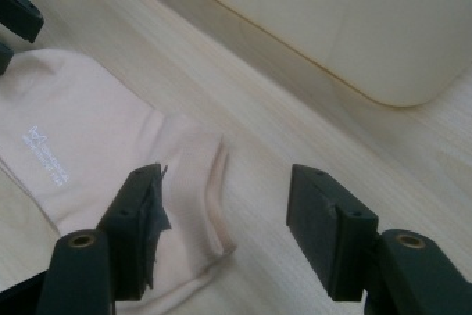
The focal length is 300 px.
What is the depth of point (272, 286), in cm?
13.4
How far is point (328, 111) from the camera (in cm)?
17.6
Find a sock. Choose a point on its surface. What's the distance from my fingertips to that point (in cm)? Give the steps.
Where the fingertips would meet: pixel (221, 184), depth ≈ 11.2 cm
Sock: pixel (70, 131), depth ≈ 18.2 cm
Forward = object depth − fingertip depth = 18.2 − 11.2 = 7.0 cm
Right of the fingertips ≈ -8.6 cm
Down from the fingertips ≈ -2.8 cm
Distance = √(forward² + right² + down²) = √(7.0² + (-8.6)² + (-2.8)²) = 11.4 cm
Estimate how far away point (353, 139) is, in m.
0.166
